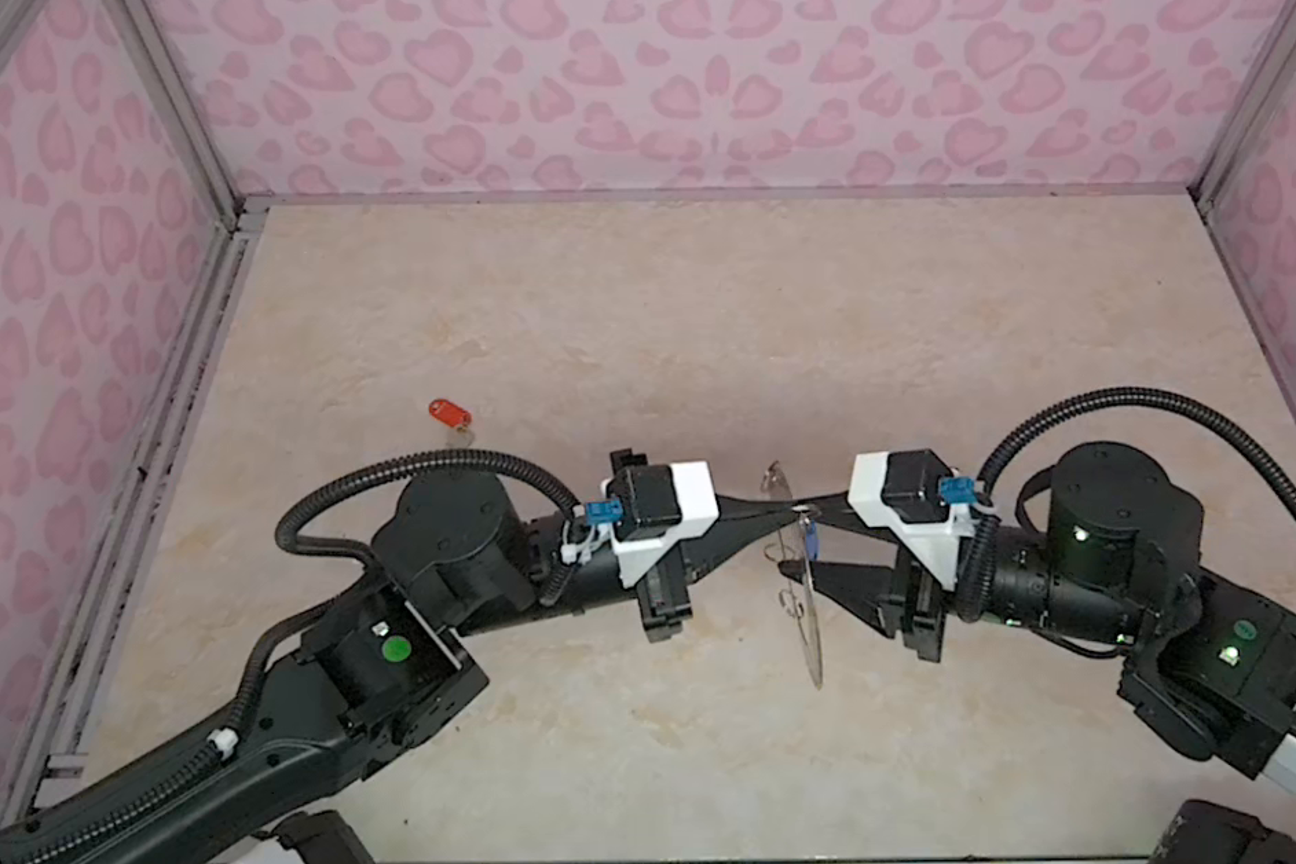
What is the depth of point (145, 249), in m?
1.105
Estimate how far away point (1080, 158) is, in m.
1.228
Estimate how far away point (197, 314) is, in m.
1.175
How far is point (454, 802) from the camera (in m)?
0.812
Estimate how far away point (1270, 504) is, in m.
0.521
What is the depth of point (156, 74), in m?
1.087
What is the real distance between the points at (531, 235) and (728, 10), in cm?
34.4
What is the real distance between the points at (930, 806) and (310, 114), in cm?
93.3
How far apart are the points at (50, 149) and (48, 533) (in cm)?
35.0
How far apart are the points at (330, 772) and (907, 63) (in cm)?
88.8
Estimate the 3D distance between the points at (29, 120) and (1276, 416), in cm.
123.0
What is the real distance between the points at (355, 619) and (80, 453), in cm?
58.7
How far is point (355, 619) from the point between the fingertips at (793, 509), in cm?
25.3
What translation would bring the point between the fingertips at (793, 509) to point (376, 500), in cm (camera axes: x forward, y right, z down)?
-14.9, -20.3, -3.7
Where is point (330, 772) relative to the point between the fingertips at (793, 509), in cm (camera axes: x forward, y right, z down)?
-8.7, -24.3, 11.3
